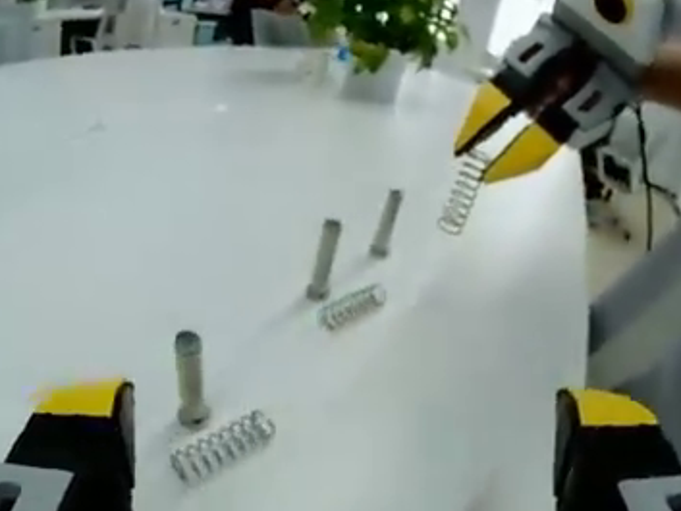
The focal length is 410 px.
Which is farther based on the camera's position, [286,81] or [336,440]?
[286,81]

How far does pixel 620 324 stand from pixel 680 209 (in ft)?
15.731

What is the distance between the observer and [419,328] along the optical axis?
0.279m

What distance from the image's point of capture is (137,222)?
309 millimetres

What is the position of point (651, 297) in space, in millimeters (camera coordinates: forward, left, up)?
(287, -273, -48)

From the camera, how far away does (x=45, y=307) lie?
0.688ft

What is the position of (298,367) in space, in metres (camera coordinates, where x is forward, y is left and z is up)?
(0.230, 0.025, -0.065)

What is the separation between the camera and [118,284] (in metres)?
0.248

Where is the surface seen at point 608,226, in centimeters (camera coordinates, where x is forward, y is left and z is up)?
(277.2, -214.1, 16.7)

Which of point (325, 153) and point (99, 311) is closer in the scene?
point (99, 311)

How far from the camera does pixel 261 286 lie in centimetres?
28.4

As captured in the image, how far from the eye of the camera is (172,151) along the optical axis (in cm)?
44.0

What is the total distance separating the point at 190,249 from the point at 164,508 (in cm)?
19.7

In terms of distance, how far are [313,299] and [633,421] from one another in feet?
0.738

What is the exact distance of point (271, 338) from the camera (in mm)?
245

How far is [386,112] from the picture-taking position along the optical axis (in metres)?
0.822

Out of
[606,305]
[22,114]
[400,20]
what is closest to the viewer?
[606,305]

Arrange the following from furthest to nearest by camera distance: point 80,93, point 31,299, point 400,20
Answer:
1. point 400,20
2. point 80,93
3. point 31,299

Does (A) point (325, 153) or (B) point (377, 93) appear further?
(B) point (377, 93)

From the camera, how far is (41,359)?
0.590 feet

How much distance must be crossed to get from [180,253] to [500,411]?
24.6 cm

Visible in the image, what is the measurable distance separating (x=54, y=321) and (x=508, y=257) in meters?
0.390

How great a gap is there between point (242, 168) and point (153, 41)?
2.699 meters
